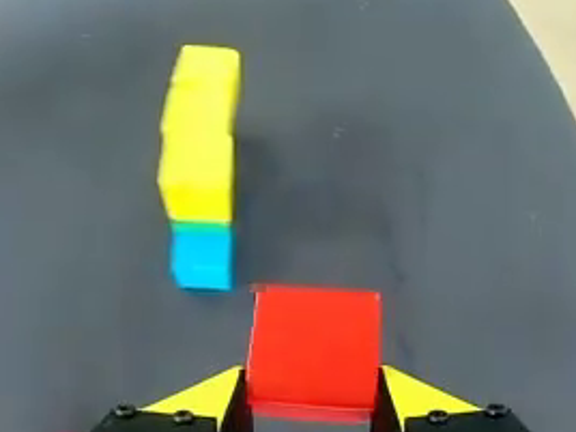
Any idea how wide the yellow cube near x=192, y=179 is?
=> 3.4 cm.
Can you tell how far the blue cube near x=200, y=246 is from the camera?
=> 23.8 cm.
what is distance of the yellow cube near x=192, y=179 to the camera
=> 19.1 cm.
